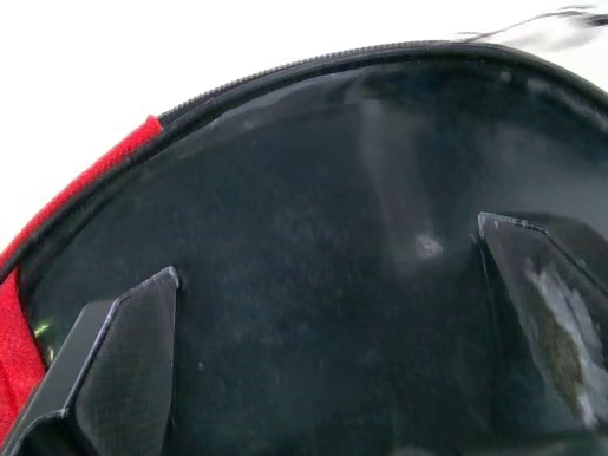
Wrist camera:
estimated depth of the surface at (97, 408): 6.2 centimetres
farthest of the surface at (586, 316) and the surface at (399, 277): the surface at (399, 277)
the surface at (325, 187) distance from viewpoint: 10.9 centimetres
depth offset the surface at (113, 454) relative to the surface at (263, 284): -4.1 centimetres
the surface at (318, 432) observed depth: 9.4 centimetres
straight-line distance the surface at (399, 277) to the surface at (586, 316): 4.2 centimetres
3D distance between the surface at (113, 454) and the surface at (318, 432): 4.4 centimetres
